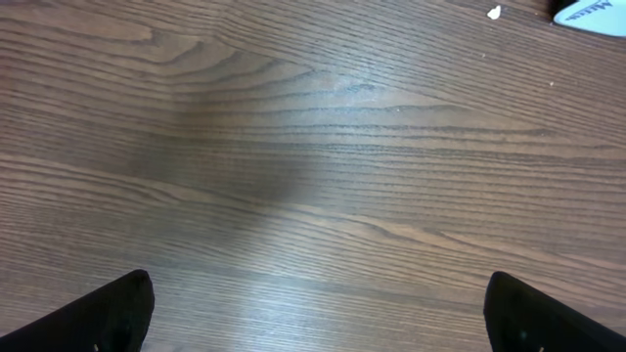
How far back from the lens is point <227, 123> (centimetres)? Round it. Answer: 27
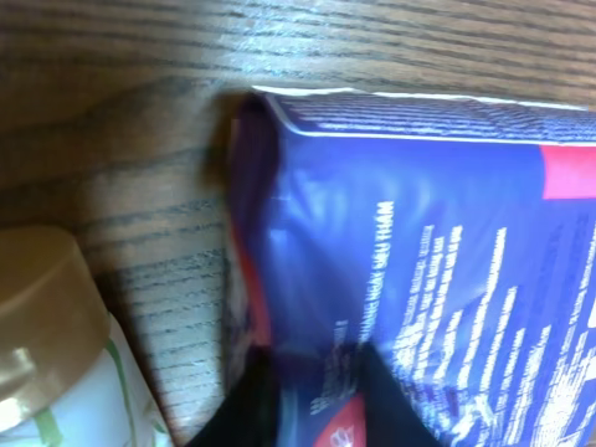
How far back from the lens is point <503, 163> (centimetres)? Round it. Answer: 9
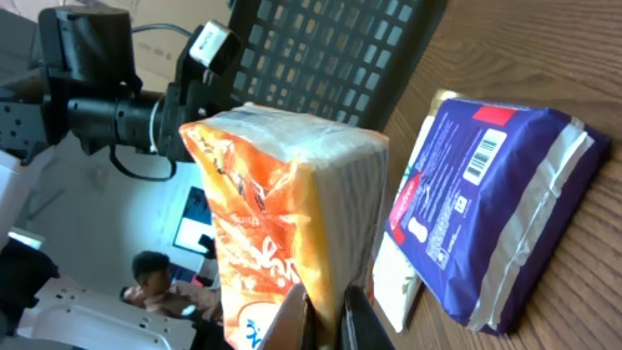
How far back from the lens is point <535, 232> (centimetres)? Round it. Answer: 22
